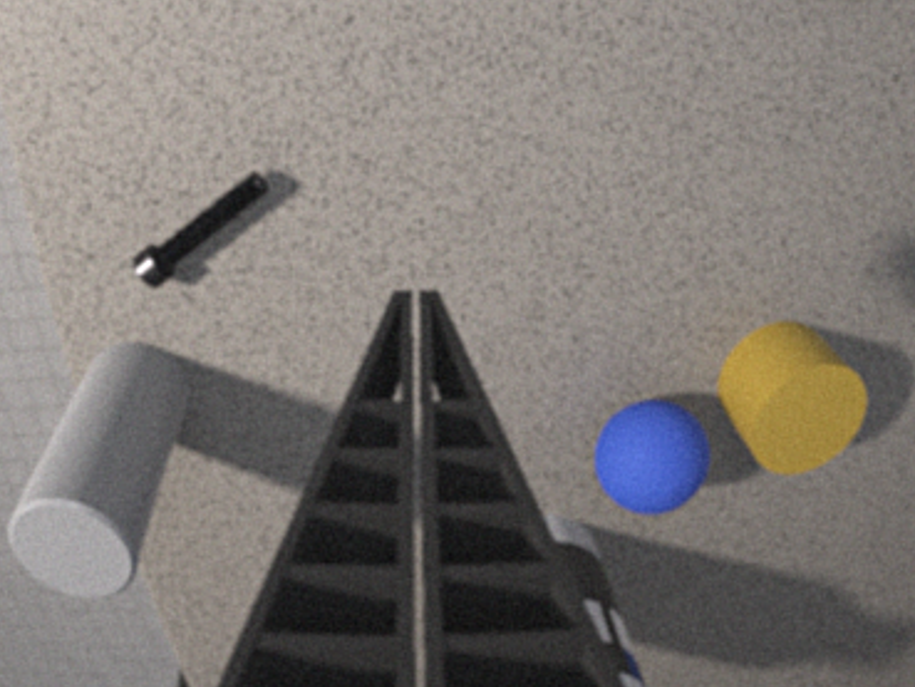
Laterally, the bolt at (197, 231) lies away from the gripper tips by 6.6 centimeters to the left.
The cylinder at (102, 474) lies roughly 11.9 centimeters from the fingertips.
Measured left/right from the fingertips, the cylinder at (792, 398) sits 12.1 centimeters to the right.
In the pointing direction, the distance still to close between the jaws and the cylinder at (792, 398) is 8.1 centimeters.
